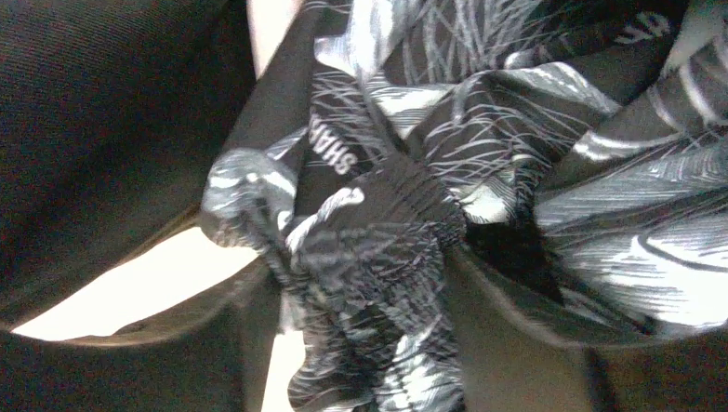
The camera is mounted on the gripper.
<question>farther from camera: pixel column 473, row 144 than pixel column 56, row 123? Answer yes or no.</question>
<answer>yes</answer>
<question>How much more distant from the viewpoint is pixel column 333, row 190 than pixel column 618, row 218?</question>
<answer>approx. 2.1 cm</answer>
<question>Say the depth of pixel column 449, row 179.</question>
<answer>approx. 11.8 cm</answer>
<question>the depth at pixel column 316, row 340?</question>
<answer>approx. 12.1 cm</answer>
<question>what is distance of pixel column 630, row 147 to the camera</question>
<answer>approx. 10.2 cm</answer>
